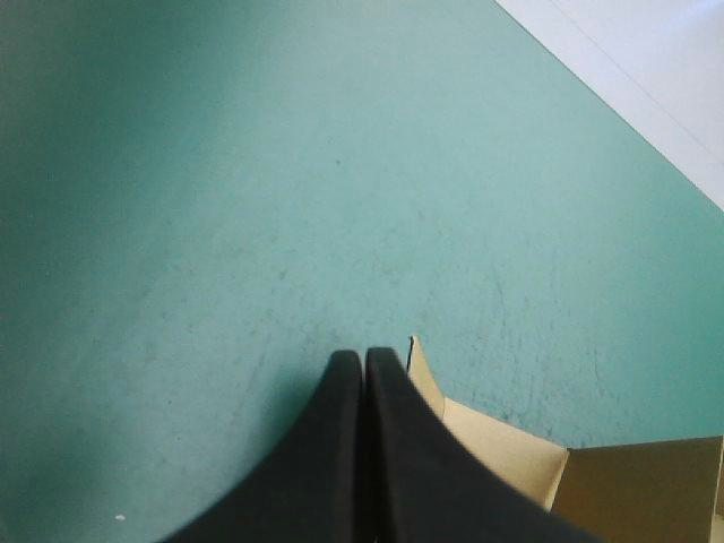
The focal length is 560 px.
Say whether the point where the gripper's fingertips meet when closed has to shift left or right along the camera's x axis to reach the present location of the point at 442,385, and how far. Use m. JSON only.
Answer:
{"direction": "right", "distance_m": 0.050}

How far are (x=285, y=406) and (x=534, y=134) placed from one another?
33.3 cm

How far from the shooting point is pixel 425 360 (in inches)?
13.31

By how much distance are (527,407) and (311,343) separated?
0.548 ft

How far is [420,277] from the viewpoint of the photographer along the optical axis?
0.359 metres

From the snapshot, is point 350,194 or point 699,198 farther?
point 699,198

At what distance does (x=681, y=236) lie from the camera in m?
0.578

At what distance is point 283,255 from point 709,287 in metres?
0.480

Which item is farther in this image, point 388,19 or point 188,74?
point 388,19

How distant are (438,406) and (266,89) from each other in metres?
0.214

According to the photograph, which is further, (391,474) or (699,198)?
(699,198)

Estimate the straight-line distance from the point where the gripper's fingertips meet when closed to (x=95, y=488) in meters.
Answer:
0.163

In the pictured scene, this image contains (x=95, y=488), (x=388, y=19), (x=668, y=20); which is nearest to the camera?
(x=95, y=488)

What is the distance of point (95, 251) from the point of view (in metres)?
0.254

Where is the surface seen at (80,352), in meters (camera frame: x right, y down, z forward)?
(-0.116, 0.046, 0.238)

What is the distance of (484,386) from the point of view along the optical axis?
360 mm

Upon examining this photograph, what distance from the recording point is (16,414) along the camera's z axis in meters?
0.218

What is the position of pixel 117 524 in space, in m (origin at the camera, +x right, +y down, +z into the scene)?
(-0.096, 0.112, 0.225)

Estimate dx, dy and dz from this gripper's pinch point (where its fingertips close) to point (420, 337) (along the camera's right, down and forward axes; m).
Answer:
(0.037, 0.026, 0.223)

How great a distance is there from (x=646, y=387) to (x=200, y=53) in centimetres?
41.7

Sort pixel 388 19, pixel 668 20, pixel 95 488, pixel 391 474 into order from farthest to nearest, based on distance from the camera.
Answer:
pixel 668 20, pixel 388 19, pixel 95 488, pixel 391 474

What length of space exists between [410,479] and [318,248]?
0.254m

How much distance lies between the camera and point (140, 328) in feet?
0.833

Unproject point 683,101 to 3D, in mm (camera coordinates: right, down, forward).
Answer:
(338, -148, 586)

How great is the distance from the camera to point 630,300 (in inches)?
19.17

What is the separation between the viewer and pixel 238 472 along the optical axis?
258mm

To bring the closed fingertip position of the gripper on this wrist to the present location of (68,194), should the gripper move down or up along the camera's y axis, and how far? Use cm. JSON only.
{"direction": "up", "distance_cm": 5.4}
